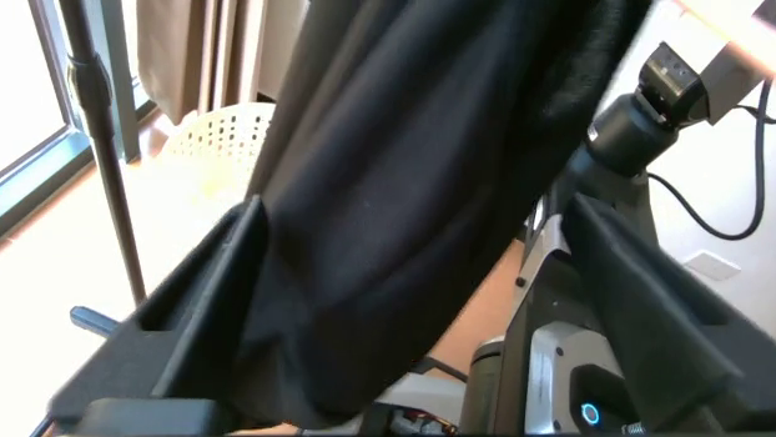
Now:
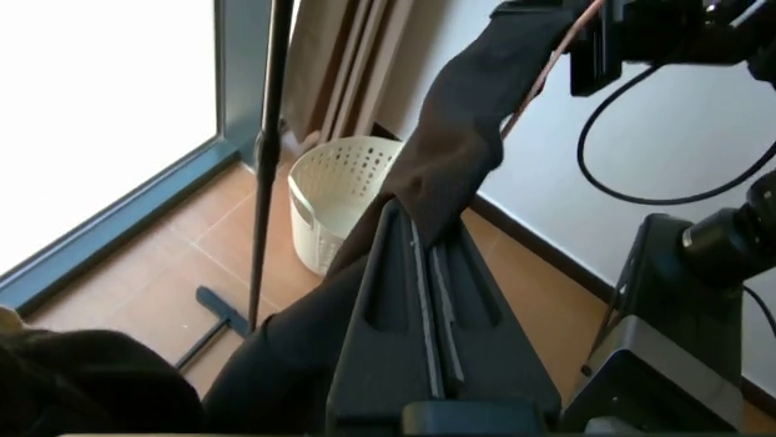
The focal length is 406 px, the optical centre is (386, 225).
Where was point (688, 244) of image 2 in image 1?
[594, 136]
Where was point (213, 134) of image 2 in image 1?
[62, 124]
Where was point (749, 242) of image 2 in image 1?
[653, 122]
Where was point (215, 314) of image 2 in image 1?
[101, 333]
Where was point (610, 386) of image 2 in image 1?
[548, 291]
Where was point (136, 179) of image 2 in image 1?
out of view
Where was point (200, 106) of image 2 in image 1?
[32, 92]
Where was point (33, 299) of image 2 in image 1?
out of view
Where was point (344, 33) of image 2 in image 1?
out of view
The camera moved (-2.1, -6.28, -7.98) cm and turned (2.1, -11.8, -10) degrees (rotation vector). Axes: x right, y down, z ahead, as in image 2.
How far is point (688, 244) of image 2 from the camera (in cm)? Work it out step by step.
Match in image 1: (594, 136)
Lens distortion: small
With the camera's turn undone = (594, 136) rotated by (-2.1, 11.8, 10) degrees = (725, 190)
Shift in y = 190 - 244 = -54 px
Pixels from centre = 190 - 225 = -35 px
Depth = (focal length × move down - pixels from centre × move ahead) / shift = (406 × (-6.28) - (-35) × (-7.98)) / (-54) = (-2549.68 - 279.3) / (-54) = -2828.98 / (-54) = 52.4 cm
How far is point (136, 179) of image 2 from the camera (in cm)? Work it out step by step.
Match in image 1: out of view, so can't triangulate
Estimated depth ≈ 128.9 cm
